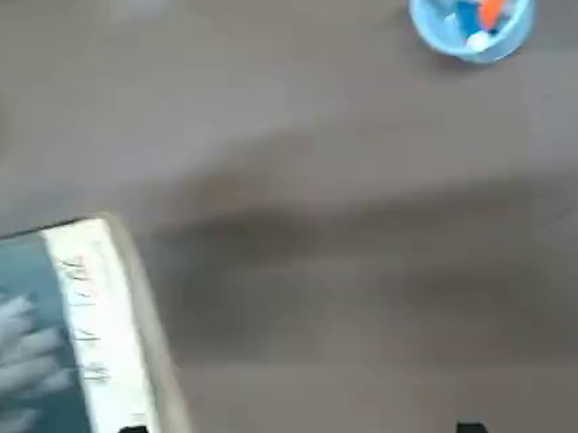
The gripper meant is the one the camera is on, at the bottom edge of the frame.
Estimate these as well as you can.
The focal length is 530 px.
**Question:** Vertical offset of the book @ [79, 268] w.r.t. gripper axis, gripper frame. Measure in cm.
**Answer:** Up by 1.5 centimeters

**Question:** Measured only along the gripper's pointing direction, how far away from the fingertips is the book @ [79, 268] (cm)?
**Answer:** 19.8 centimeters

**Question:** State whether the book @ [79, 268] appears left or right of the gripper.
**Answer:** Left

